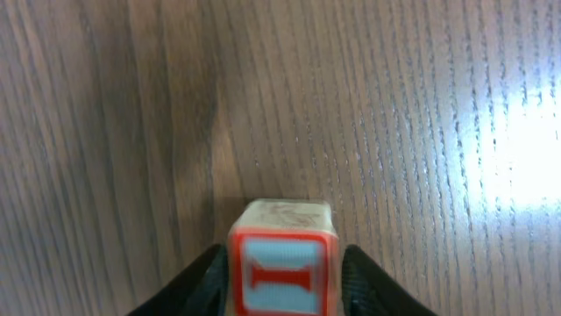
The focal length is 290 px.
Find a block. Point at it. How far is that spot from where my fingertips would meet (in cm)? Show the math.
Where the fingertips would meet: pixel (279, 259), depth ≈ 9.5 cm
Block: pixel (283, 245), depth ≈ 7.9 cm
Forward = object depth - fingertip depth = 7.9 - 9.5 = -1.6 cm
Right of the fingertips ≈ 0.1 cm
Down from the fingertips ≈ -1.0 cm
Total distance = sqrt(forward^2 + right^2 + down^2) = sqrt((-1.6)^2 + 0.1^2 + (-1.0)^2) = 1.9 cm
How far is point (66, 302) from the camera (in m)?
0.143
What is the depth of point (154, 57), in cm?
11.6
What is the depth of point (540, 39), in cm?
9.0
